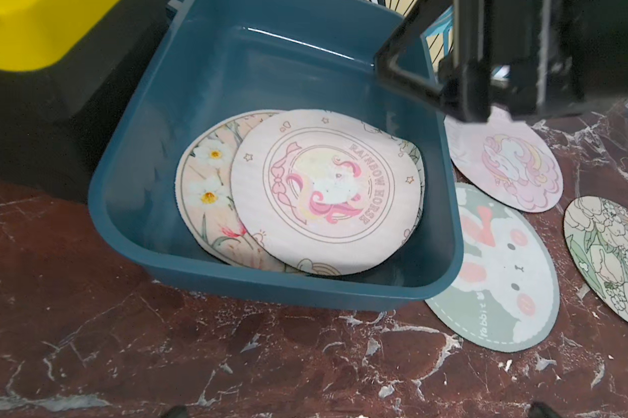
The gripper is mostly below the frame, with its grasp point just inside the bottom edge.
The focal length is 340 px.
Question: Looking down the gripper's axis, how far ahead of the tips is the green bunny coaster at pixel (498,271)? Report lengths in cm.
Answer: 22.7

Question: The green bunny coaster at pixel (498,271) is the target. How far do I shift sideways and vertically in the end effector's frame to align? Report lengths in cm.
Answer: right by 14.4 and down by 10.8

